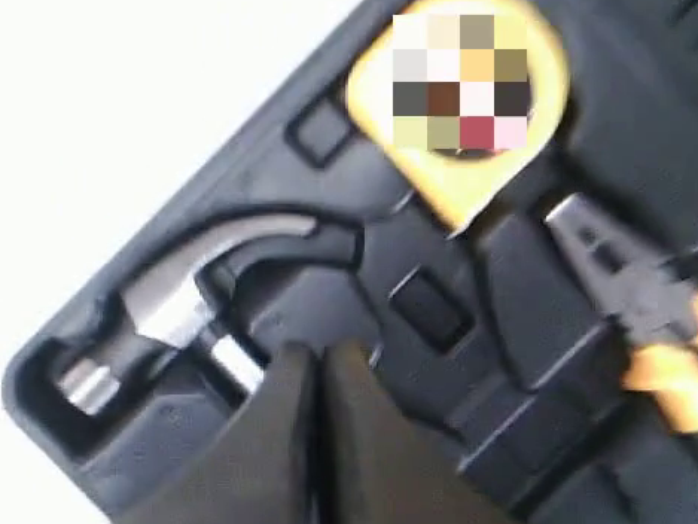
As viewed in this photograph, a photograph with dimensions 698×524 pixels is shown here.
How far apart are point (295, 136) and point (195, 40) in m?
0.058

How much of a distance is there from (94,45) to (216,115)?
51 mm

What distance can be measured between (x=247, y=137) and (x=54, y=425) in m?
0.112

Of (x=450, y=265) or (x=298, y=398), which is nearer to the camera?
(x=298, y=398)

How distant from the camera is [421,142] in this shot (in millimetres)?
235

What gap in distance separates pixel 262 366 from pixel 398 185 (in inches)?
2.94

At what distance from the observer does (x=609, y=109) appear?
0.237 metres

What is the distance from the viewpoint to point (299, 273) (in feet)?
0.797

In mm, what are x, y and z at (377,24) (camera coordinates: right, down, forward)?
(9, -79, 240)

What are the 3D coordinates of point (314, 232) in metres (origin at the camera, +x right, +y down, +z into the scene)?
(-0.011, -0.010, 0.243)

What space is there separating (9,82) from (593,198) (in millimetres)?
208

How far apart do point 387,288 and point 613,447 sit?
0.092 metres

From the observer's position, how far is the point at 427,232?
9.69 inches

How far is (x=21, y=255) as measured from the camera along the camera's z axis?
0.861ft

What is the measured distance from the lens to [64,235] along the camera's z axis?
0.262 metres

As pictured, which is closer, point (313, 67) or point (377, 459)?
point (377, 459)

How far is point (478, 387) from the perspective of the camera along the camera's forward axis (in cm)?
25.0

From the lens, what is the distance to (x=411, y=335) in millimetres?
248

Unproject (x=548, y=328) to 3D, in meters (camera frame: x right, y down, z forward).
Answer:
(0.064, 0.021, 0.245)

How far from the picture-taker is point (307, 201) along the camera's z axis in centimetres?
24.1
